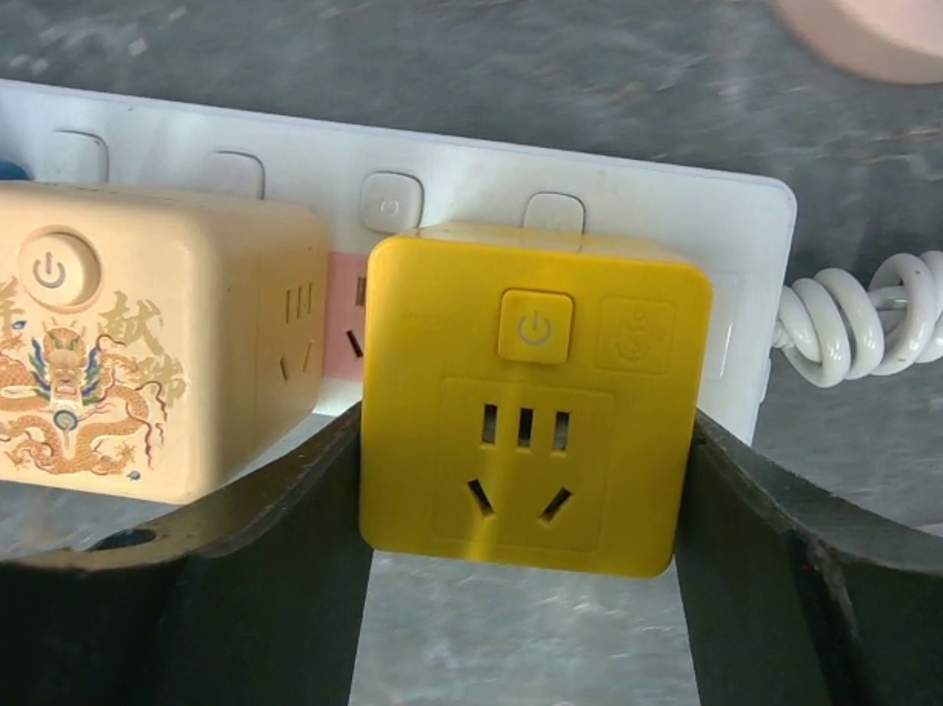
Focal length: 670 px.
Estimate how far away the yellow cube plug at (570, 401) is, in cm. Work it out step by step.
Real size: about 5.7 cm
Opposite edges: (364, 380), (693, 415)
Size in pixels = sqrt((693 - 364)^2 + (415 - 380)^2) = 331 px
Depth = focal length * real size / size in pixels = 670 * 5.7 / 331 = 11.5 cm
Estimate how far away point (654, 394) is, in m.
0.115
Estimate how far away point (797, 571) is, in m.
0.073
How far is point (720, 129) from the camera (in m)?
0.192
